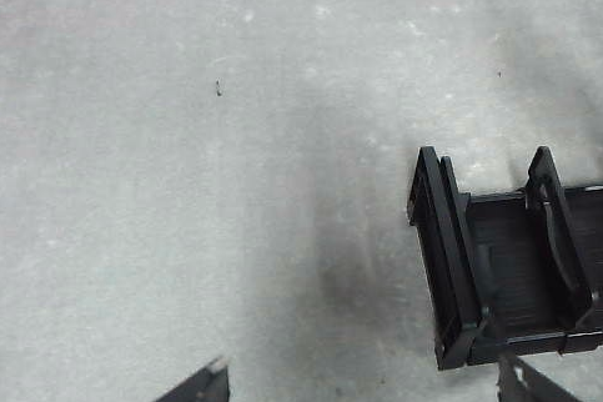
From the fingertips, the distance to the black dish rack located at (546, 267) comes to 29.7cm.
